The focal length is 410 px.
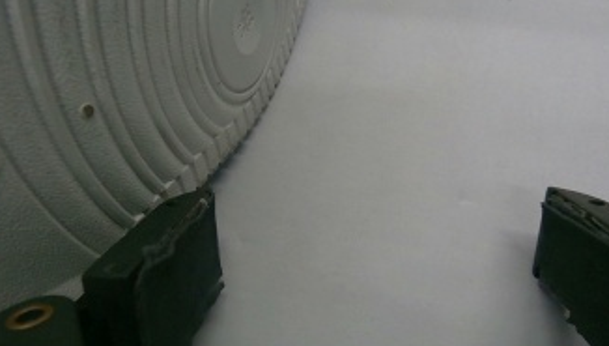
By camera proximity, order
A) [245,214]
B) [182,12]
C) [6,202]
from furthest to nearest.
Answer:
[245,214], [182,12], [6,202]

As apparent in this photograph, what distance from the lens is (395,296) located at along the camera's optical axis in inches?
3.89

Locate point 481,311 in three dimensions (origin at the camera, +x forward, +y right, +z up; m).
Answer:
(0.094, 0.043, -0.034)

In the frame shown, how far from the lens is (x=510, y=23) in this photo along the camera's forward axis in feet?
0.473

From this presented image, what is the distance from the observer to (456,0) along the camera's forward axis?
153 millimetres

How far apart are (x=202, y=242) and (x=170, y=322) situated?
0.056 feet

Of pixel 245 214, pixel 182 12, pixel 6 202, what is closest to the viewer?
pixel 6 202

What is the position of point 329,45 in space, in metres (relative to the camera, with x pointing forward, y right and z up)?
(0.147, 0.009, 0.046)

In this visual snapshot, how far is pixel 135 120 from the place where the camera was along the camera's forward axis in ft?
0.267

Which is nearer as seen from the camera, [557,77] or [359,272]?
[359,272]

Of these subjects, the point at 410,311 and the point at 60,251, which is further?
the point at 410,311

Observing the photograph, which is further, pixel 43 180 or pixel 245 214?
pixel 245 214

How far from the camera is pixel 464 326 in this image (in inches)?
3.67

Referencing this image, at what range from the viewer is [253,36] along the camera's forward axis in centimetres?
11.2

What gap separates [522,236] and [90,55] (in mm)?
105

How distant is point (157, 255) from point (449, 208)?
7.7cm

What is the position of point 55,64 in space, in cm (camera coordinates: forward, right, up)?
(6.5, -3.7, 1.6)

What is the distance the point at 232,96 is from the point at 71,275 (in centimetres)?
5.6

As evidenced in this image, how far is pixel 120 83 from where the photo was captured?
3.00 inches

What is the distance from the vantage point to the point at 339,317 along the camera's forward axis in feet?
0.322

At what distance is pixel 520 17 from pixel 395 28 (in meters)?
0.047

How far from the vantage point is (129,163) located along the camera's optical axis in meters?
0.083

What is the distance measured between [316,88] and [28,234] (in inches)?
3.62
